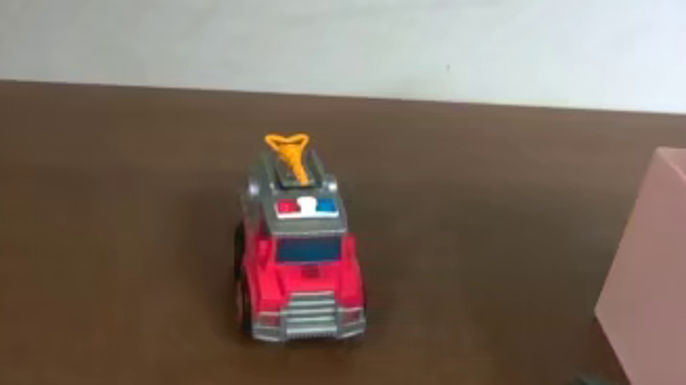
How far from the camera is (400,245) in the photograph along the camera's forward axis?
1.421ft

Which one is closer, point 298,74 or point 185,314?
point 185,314

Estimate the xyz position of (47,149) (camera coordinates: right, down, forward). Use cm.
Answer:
(-22.7, -3.3, 49.3)

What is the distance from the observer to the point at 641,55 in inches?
24.74

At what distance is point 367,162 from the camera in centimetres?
52.5

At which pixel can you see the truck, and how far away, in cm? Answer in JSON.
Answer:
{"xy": [295, 250], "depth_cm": 33.2}

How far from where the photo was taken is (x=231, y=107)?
58.7cm

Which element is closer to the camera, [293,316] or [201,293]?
[293,316]

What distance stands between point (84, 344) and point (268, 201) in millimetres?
118

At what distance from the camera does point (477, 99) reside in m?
0.640

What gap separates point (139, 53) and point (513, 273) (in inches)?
14.78

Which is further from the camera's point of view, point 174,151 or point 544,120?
point 544,120

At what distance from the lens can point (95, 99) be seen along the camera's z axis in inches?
22.80

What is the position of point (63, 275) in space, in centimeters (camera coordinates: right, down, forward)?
(-16.0, 4.8, 37.1)

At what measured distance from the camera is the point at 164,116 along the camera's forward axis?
22.13 inches

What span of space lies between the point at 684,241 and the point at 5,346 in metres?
0.318

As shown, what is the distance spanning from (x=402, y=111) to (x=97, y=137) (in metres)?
0.264

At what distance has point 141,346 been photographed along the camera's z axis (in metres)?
0.333
